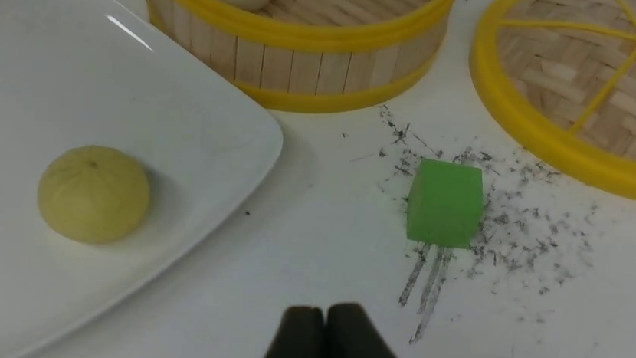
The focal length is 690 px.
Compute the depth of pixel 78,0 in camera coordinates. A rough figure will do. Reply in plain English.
Close to 0.48 m.

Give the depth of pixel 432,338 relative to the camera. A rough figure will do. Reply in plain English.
It's 0.36 m away.

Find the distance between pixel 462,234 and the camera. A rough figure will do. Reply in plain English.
The depth is 0.39 m.

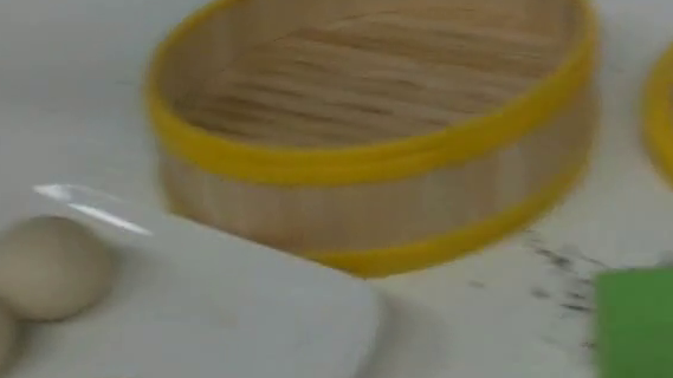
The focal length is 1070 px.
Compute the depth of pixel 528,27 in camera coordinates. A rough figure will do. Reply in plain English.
Close to 0.57 m.

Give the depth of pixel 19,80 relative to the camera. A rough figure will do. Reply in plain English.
It's 0.69 m away.

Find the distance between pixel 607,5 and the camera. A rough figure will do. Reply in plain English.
The depth is 0.65 m.

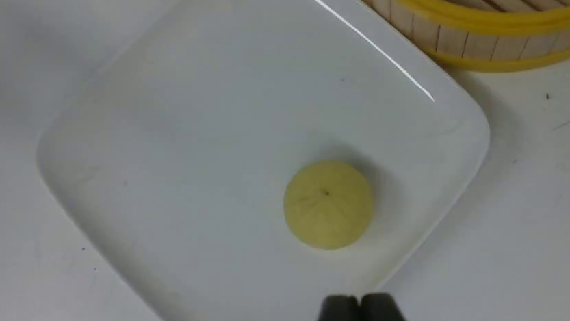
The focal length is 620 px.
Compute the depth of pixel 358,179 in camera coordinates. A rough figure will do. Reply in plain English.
Close to 0.37 m.

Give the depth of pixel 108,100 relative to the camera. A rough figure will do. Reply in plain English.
It's 0.45 m away.

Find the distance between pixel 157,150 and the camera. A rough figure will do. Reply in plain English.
The depth is 0.44 m.

